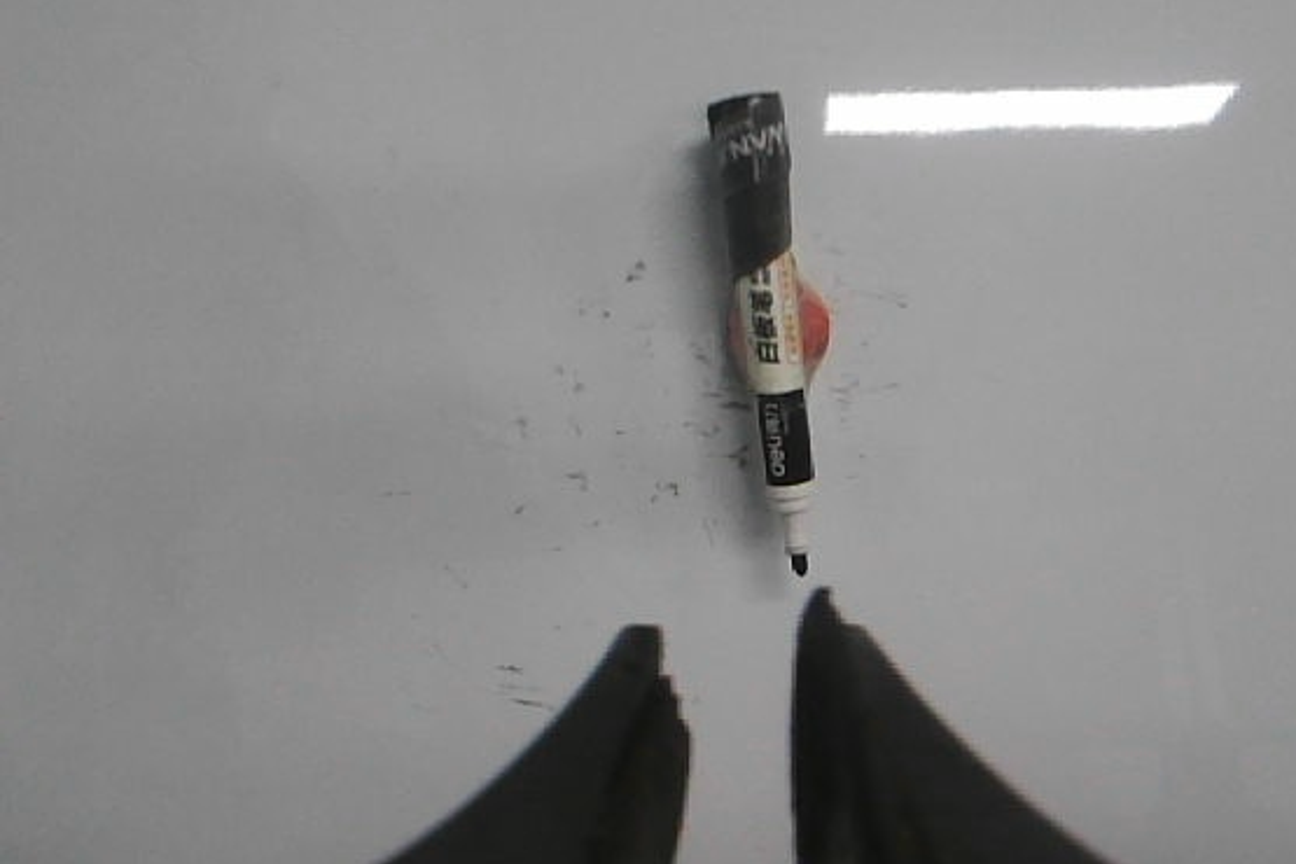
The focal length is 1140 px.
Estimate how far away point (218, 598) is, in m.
0.359
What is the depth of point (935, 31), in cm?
32.1
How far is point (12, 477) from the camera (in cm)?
34.8
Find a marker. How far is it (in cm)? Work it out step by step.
Position in the image: (743, 122)
Edge pixels: (743, 97), (803, 574)
Apparent size = sqrt((803 - 743)**2 + (574 - 97)**2) = 481 px
Actual size ~ 13.6 cm
Distance from the camera = focal length * actual size / apparent size = 1140 * 13.6 / 481 = 32.2 cm
